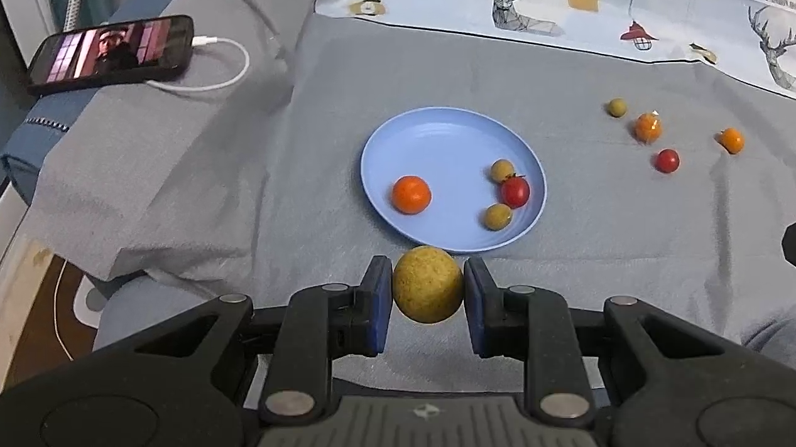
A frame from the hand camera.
**Question:** Which is safer from a crop that removes the top part of the photo, the phone or the red tomato at pixel (514, 189)? Answer in JSON.
**Answer:** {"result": "the red tomato"}

**Question:** Is it untrue that the phone is not right of the red tomato at pixel (514, 189)? Answer in JSON.
**Answer:** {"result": "no"}

**Question:** Reading the picture upward from its lower edge, which comes last, the red tomato at pixel (514, 189) or the phone? Answer in JSON.
**Answer:** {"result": "the phone"}

**Question:** Suppose the yellow-green fruit at pixel (428, 285) and the red tomato at pixel (514, 189) were aligned directly in front of the lens, one behind the other. Which would hide the other, the red tomato at pixel (514, 189) or the yellow-green fruit at pixel (428, 285)? Answer in JSON.
**Answer:** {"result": "the yellow-green fruit"}

**Question:** In a mirror-image copy of this picture, where would the red tomato at pixel (514, 189) be relative to the phone: left or right? Answer in JSON.
**Answer:** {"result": "left"}

**Question:** First claim: the phone is closer to the camera than the yellow-green fruit at pixel (428, 285). Second claim: the yellow-green fruit at pixel (428, 285) is closer to the camera than the phone. Which should be accepted, the first claim or the second claim? Answer in JSON.
**Answer:** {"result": "the second claim"}

